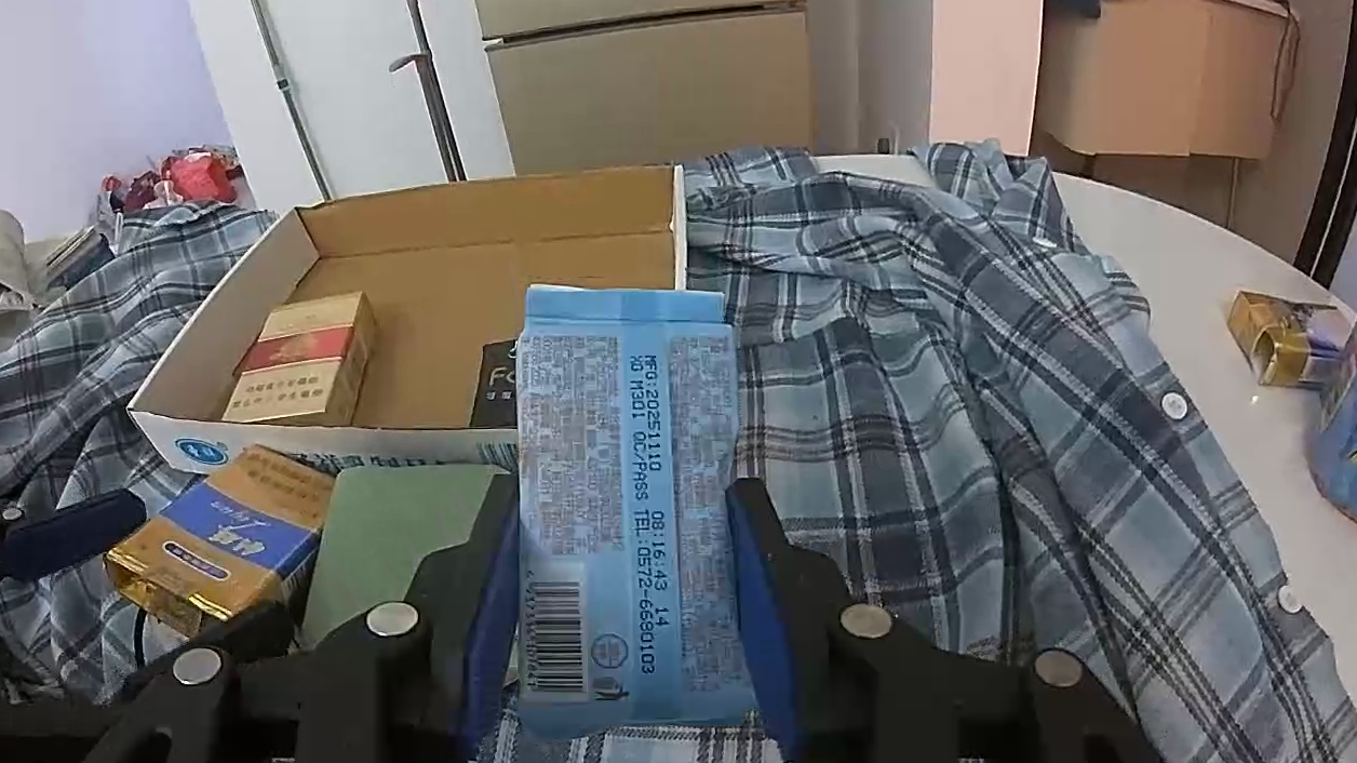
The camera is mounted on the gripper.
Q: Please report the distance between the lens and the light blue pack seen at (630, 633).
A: roughly 3.9 in
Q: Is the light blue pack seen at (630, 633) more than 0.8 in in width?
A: yep
